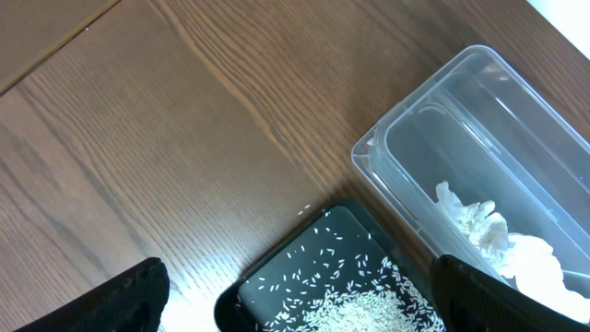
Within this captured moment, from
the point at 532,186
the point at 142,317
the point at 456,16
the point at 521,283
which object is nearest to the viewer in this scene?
the point at 142,317

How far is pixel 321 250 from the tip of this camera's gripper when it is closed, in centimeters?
24.7

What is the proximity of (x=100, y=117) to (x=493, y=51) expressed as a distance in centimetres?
48.1

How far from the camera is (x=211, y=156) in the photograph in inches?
13.84

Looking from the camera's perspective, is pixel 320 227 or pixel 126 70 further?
pixel 126 70

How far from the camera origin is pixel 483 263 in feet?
0.97

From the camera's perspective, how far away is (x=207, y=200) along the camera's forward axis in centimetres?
34.6

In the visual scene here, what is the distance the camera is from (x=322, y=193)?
34.4 cm

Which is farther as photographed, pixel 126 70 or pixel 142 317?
pixel 126 70

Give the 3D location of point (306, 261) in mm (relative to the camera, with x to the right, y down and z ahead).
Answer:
(11, 106, 332)

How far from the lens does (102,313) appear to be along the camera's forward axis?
0.07 meters

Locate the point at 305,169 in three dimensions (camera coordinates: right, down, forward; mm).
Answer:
(10, 4, 348)

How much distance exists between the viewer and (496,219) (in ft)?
0.99

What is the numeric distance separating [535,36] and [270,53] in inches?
12.70

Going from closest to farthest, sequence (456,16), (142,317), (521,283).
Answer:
(142,317) → (521,283) → (456,16)

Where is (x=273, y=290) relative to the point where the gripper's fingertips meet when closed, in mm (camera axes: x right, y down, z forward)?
(-25, 103, 234)

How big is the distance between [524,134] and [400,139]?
146 mm

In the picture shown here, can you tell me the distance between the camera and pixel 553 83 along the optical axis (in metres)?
0.35

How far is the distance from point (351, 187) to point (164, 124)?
233mm

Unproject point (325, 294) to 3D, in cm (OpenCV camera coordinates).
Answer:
(3.2, 14.1, 32.8)

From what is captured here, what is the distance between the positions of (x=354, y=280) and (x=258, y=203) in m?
0.14

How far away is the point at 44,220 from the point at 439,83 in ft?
1.61

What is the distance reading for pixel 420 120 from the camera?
351 millimetres

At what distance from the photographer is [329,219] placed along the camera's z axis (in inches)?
13.27

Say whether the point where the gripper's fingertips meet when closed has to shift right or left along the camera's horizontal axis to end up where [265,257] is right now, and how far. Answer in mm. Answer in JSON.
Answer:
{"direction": "left", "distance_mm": 34}

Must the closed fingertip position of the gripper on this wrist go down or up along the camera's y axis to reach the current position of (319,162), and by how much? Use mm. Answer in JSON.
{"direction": "up", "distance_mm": 38}

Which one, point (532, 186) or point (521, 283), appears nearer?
point (521, 283)
